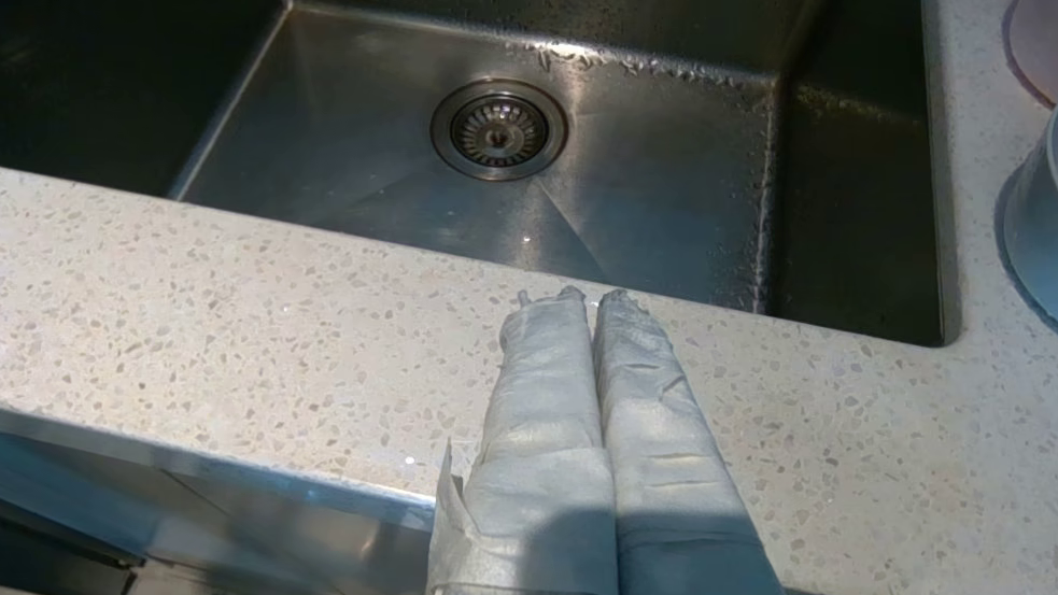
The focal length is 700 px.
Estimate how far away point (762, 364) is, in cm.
24.9
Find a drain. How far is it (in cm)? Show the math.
Position in the image: (499, 119)
Endpoints: (432, 130), (565, 130)
Apparent size = 565 - 432 = 133 px
Physical size ~ 11.5 cm
Depth = focal length * physical size / apparent size = 700 * 11.5 / 133 = 60.5 cm
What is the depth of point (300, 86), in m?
0.62
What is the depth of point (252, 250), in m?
0.27
